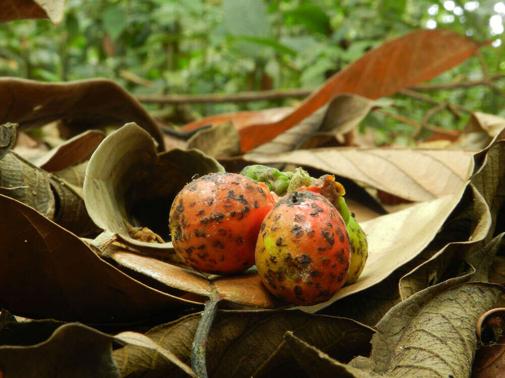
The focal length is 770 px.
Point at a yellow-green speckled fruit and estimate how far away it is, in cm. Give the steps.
Location: (303, 249)
Endpoints: (303, 192), (303, 305)
Span in pixels = 305 - 192 = 113 px
True span ≈ 2.5 cm
Depth = focal length · true span / span in pixels = 770 · 2.5 / 113 = 17.0 cm
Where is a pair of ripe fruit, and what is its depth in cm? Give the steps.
Location: (264, 235)
Endpoints: (172, 207), (363, 265)
Span in pixels = √((363 - 172)² + (265 - 207)²) = 200 px
True span ≈ 4.6 cm
Depth = focal length · true span / span in pixels = 770 · 4.6 / 200 = 17.7 cm
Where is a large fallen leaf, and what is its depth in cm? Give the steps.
Location: (379, 265)
Endpoints: (121, 265), (459, 200)
Span in pixels = √((459 - 121)² + (265 - 200)²) = 344 px
True span ≈ 9.0 cm
Depth = focal length · true span / span in pixels = 770 · 9.0 / 344 = 20.1 cm
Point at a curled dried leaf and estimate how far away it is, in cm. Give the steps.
Location: (138, 182)
Endpoints: (87, 209), (199, 151)
Span in pixels = √((199 - 87)² + (209 - 151)²) = 126 px
True span ≈ 3.5 cm
Depth = focal length · true span / span in pixels = 770 · 3.5 / 126 = 21.4 cm
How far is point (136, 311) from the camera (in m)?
0.180
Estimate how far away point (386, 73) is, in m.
0.368
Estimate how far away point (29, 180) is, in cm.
20.8
